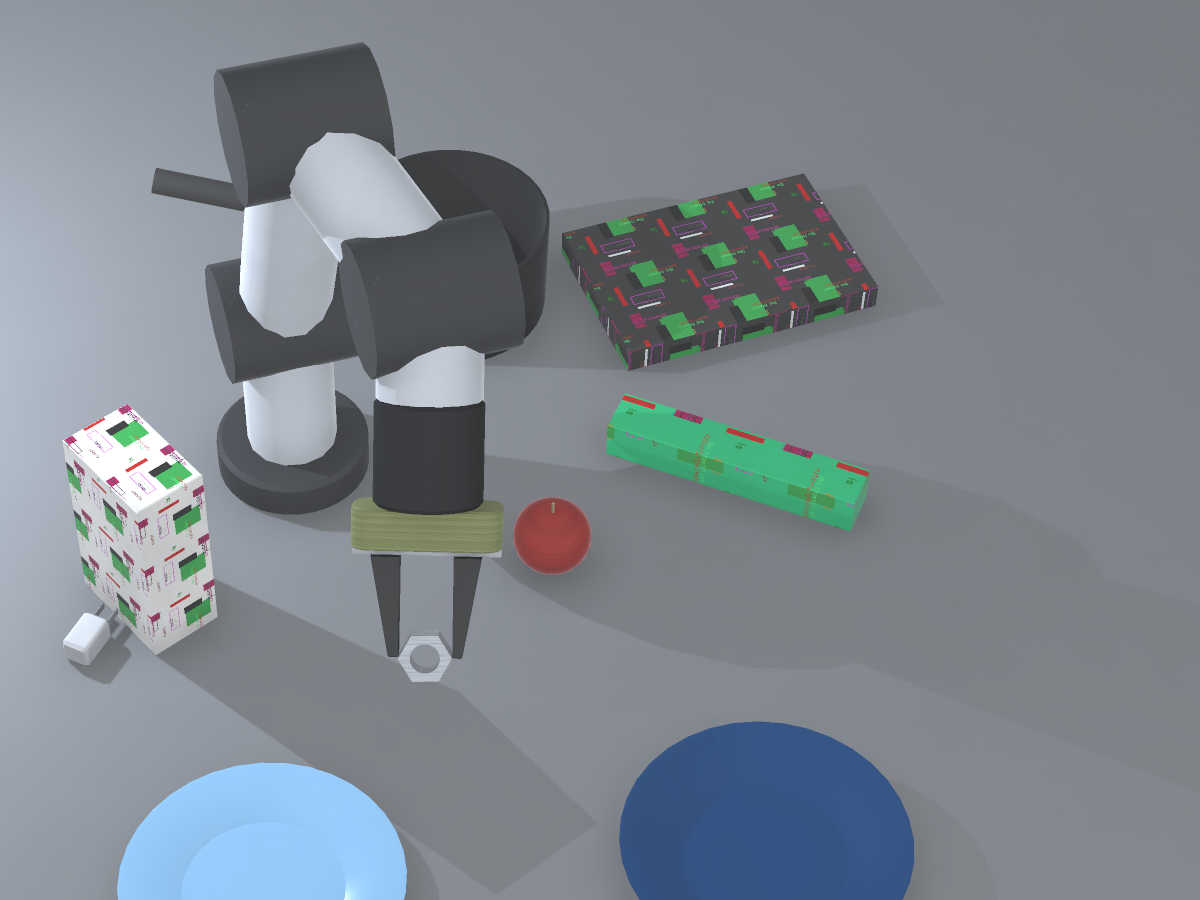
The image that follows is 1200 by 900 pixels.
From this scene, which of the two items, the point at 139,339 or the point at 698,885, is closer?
the point at 698,885

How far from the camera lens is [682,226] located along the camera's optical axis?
8.114 feet

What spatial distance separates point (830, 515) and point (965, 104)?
1.815ft

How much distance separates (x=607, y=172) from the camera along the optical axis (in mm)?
2555

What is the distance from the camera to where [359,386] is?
7.752 ft

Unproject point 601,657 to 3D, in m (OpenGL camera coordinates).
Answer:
(0.001, -0.161, -2.175)

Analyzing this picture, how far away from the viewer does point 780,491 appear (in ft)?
7.443

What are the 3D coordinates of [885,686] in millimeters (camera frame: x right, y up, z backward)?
(221, -183, -2165)

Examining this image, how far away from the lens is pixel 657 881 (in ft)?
6.627

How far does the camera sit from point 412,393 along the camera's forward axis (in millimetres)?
1838

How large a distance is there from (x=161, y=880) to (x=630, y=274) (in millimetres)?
711

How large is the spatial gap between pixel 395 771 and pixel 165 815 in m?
0.174

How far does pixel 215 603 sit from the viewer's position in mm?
2176

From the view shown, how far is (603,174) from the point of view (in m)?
2.553

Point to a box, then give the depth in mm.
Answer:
(717, 271), 2436 mm

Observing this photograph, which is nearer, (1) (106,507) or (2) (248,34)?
(1) (106,507)

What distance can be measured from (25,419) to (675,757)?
2.093 ft

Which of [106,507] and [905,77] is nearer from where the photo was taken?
[106,507]
